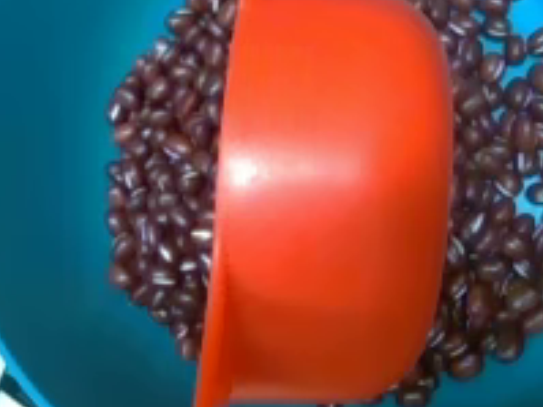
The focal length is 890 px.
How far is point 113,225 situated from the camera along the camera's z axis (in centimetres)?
22.7

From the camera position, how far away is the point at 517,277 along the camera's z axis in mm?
209

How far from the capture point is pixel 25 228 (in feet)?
0.673

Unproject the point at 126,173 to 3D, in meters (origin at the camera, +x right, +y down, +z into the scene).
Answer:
(-0.038, -0.008, 0.228)

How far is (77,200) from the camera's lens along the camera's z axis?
0.224 m

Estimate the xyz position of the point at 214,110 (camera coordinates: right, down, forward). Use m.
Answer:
(-0.014, -0.023, 0.221)

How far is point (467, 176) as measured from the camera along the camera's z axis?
211 millimetres

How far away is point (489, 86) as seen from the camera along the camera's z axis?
21.8cm

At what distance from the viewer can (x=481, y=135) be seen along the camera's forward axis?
0.214 meters

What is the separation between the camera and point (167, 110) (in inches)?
9.01

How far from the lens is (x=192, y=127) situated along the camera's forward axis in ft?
0.729

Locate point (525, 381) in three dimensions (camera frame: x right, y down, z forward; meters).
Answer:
(0.057, 0.040, 0.201)
